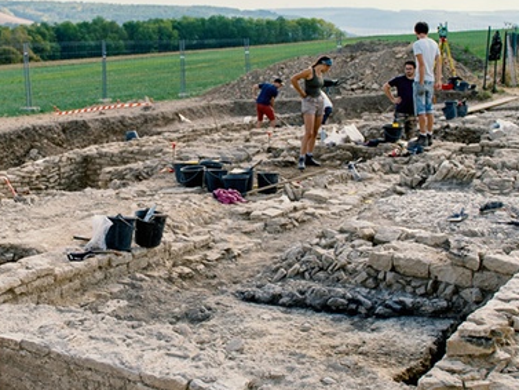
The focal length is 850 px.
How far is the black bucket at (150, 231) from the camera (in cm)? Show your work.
Edge pixels: (150, 208), (150, 249)
Actual size ~ 39.8 cm
Size in pixels = 249 - 208 = 41 px
Distance = focal length * actual size / size in pixels = 850 * 39.8 / 41 = 825.1 cm
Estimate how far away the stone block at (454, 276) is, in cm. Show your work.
Edge pixels: (430, 268), (472, 279)
Actual size ~ 38.4 cm
Size in pixels = sqrt((472 - 430)**2 + (279 - 268)**2) = 43 px
Distance = focal length * actual size / size in pixels = 850 * 38.4 / 43 = 759.1 cm
